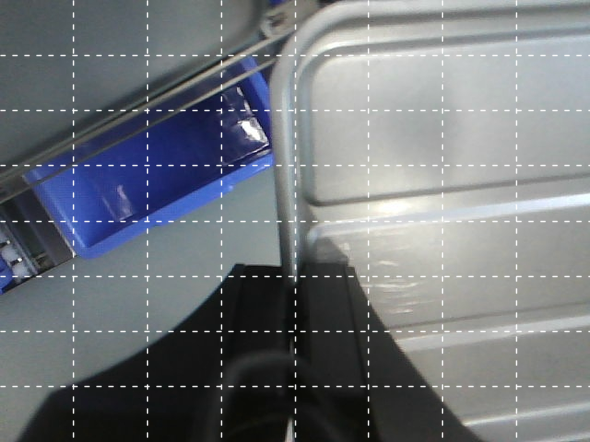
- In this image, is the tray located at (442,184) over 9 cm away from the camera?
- yes
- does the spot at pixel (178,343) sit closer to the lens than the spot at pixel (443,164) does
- yes
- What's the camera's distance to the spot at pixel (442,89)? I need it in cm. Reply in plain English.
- About 11.9 cm from the camera.
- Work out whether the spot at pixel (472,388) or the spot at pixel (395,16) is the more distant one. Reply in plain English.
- The spot at pixel (472,388) is deeper.
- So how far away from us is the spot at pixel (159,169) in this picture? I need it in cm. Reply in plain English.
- Somewhere near 84.9 cm.
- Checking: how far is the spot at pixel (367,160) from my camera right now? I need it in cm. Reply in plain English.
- It's 12.2 cm away.
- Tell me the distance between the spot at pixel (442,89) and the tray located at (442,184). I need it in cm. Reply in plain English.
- ~2.7 cm
